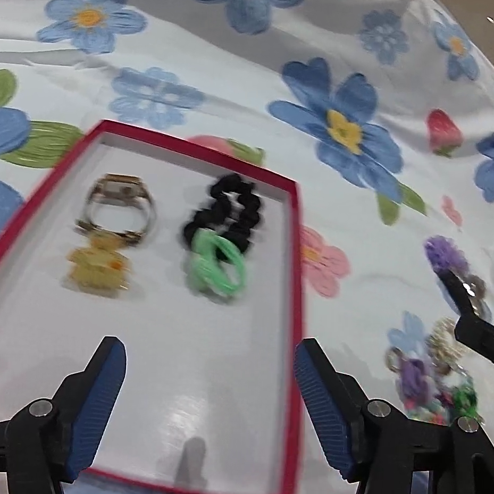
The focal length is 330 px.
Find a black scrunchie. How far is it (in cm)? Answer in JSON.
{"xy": [217, 214], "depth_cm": 27.3}
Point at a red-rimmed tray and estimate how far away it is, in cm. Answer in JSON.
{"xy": [205, 417], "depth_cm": 18.5}
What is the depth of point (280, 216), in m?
0.320
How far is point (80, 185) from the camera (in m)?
0.260
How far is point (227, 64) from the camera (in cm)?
41.4
